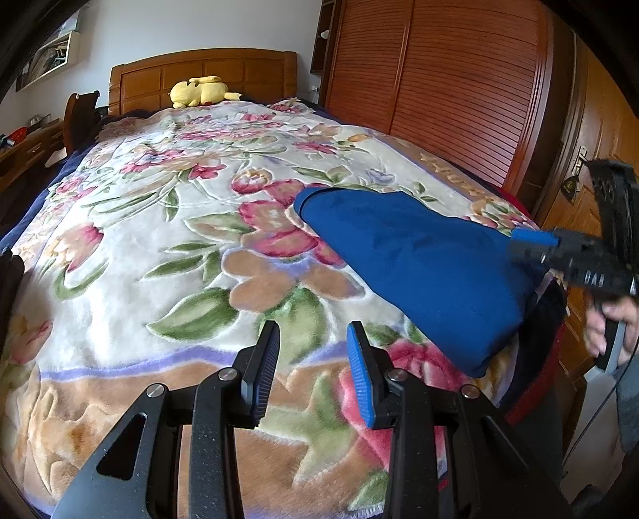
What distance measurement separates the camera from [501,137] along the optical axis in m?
0.58

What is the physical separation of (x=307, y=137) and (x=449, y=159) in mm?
571

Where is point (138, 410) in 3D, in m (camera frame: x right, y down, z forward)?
(-0.055, 0.045, 0.053)

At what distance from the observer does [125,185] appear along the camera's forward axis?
42.7 cm

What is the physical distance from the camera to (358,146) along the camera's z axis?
739mm

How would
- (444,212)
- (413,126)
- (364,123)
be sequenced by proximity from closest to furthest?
(444,212) → (413,126) → (364,123)

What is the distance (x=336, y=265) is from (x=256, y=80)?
1.81 meters

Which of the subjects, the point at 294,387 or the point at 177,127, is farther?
the point at 177,127

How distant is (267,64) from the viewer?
4.446 ft

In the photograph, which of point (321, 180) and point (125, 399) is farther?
point (321, 180)

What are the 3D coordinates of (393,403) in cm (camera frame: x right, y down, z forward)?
(2.6, 4.4, 6.8)

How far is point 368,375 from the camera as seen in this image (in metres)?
0.08

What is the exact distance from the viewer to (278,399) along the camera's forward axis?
0.16 m

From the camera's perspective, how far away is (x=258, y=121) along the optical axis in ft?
3.28

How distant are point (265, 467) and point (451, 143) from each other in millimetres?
1078

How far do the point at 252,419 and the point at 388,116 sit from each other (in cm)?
130.8

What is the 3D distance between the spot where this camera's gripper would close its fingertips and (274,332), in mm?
29

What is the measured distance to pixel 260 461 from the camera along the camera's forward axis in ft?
0.40

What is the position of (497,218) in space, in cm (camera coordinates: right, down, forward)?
(44.9, -11.9, 47.3)

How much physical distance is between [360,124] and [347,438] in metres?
1.45

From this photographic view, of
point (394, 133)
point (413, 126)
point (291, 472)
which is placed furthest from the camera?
point (394, 133)

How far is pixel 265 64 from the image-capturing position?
134.9 centimetres

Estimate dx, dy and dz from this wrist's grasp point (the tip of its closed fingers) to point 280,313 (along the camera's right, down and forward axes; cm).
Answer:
(-3.2, 1.0, 10.3)

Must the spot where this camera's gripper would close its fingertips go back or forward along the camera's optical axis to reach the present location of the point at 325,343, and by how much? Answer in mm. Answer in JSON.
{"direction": "forward", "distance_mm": 81}

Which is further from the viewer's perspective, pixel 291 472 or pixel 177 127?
pixel 177 127

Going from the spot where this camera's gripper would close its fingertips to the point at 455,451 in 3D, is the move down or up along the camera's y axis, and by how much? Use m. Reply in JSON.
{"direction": "down", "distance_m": 0.020}

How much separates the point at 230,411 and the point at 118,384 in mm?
169
